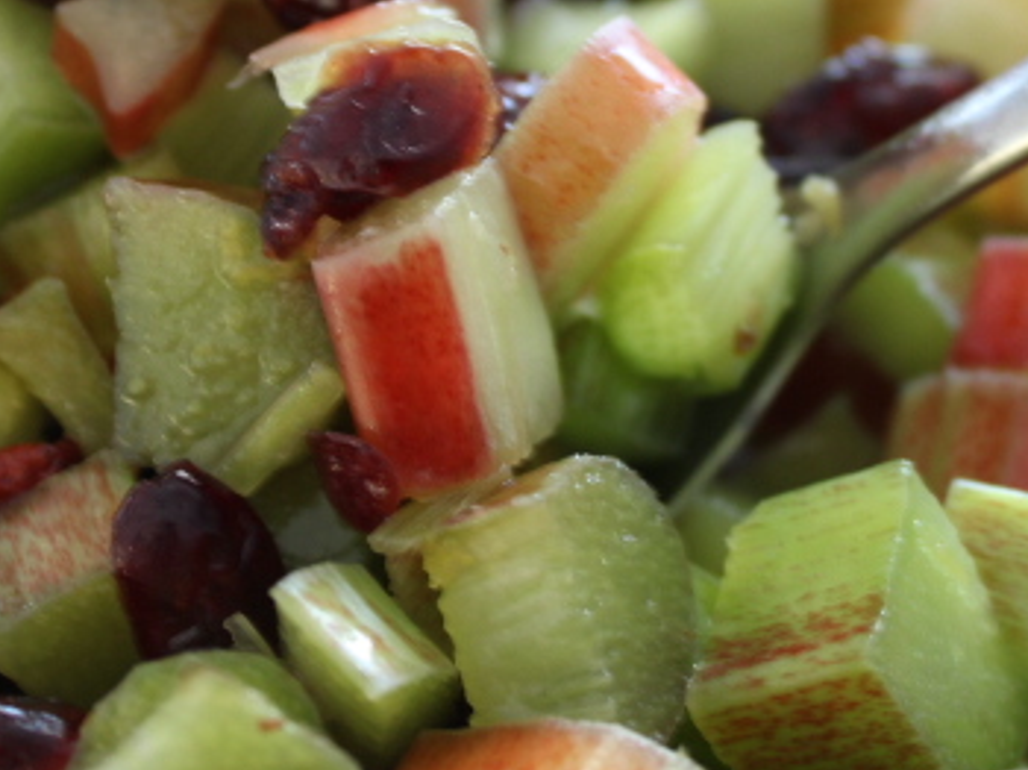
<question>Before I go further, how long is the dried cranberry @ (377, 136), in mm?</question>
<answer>15 millimeters</answer>
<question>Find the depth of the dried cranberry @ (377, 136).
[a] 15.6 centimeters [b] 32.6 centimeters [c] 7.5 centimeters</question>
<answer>[a]</answer>
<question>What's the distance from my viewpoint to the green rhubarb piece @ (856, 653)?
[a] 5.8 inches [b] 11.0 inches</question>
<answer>[a]</answer>
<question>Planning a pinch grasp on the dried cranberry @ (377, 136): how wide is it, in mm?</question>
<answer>8 millimeters</answer>
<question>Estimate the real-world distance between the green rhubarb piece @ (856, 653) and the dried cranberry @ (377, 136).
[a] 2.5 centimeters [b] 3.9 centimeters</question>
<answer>[b]</answer>
